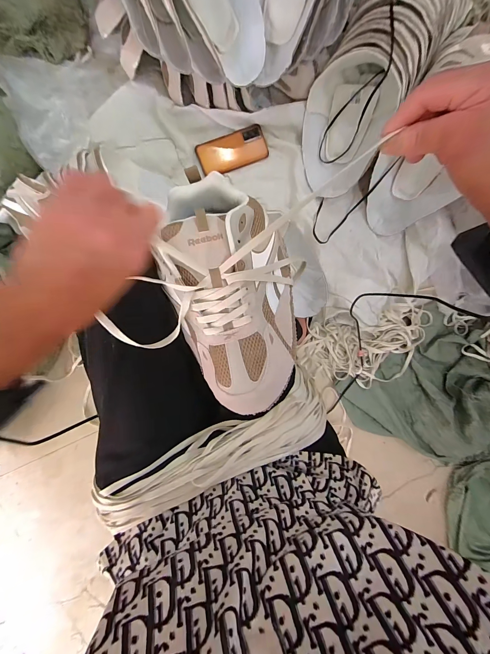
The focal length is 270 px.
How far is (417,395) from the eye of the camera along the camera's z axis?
2.417 feet

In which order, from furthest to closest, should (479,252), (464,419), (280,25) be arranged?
1. (464,419)
2. (280,25)
3. (479,252)

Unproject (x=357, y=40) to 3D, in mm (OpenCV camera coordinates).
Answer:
(213, -543, 512)

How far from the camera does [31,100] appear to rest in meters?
0.583

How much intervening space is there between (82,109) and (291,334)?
25.26 inches

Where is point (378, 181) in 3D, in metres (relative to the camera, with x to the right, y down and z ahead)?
(0.316, -0.343, 0.638)

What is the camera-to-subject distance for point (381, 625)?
173 millimetres

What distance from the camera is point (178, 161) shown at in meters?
0.631

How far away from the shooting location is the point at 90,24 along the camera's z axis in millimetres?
580

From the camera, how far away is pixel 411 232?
2.245 feet

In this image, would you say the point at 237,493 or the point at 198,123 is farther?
the point at 198,123

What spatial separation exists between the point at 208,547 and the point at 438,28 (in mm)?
877

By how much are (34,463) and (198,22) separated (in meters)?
1.035

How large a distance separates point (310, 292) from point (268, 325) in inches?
13.04

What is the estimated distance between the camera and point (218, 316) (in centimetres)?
29.8

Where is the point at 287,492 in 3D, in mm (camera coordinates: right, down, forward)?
(50, 195, 318)

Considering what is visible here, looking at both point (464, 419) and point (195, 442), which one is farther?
point (464, 419)

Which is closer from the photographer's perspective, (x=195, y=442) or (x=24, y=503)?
(x=195, y=442)

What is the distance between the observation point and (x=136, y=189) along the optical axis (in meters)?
0.625

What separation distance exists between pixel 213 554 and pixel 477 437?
30.45 inches

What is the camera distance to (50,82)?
57.1cm

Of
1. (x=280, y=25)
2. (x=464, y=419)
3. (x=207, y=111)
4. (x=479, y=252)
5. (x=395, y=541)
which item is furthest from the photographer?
(x=464, y=419)

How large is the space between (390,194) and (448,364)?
1.570 ft
